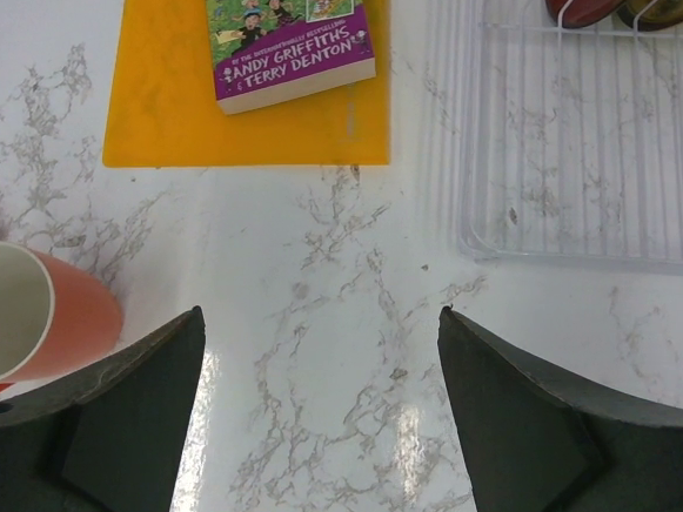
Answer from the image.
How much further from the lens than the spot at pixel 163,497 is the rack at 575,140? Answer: 10.4 inches
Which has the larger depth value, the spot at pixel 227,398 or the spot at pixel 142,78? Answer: The spot at pixel 142,78
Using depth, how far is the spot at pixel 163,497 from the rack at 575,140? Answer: 15.1 inches
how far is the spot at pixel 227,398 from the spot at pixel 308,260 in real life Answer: 4.7 inches
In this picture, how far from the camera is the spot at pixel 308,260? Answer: 14.1 inches
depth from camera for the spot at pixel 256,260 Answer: 14.2 inches
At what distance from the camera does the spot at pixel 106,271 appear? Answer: 14.2 inches
